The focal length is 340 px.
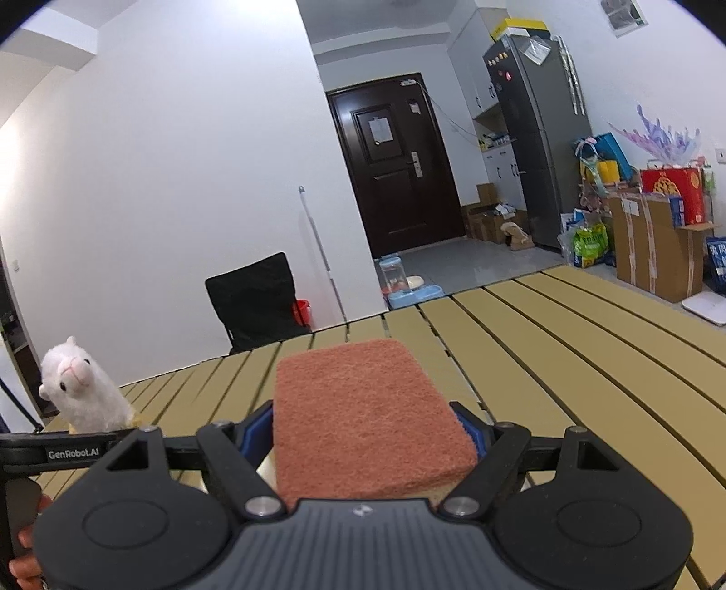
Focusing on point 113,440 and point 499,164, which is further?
point 499,164

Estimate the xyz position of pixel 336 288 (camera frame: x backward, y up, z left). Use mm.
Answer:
(-1715, 202, 144)

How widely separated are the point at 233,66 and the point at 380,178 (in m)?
2.492

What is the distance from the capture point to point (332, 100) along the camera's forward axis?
3282mm

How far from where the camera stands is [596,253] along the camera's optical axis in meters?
1.770

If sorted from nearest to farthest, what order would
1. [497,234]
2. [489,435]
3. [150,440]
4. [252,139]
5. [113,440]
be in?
[150,440], [489,435], [113,440], [252,139], [497,234]

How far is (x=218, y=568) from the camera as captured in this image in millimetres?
38

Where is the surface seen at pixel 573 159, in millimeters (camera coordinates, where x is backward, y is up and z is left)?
(-1901, 1237, -1532)

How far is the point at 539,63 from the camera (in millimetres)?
1651

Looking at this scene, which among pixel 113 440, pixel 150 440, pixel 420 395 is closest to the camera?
pixel 150 440

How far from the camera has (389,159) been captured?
3527mm

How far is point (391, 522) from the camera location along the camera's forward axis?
52 millimetres

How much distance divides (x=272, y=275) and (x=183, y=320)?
0.874 metres

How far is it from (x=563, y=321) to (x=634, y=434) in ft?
0.653

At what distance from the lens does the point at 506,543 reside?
0.044m

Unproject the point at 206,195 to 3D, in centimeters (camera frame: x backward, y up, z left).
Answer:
(-152.2, 69.0, 82.4)

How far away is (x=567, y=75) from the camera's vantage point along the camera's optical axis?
166.2 cm

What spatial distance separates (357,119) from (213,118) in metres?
2.478

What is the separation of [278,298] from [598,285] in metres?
1.068

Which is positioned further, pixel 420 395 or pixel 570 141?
pixel 570 141

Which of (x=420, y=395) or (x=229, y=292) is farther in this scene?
(x=229, y=292)

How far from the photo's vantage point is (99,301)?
1662 mm

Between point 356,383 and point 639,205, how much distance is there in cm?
178.1
